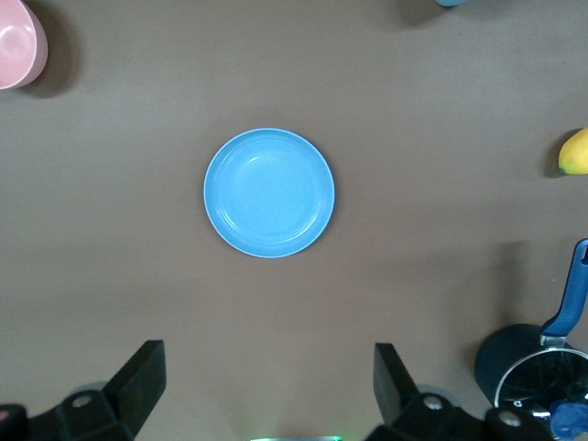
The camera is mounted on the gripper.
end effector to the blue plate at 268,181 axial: 40 cm
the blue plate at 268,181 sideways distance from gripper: 3 cm left
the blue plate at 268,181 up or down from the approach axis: up
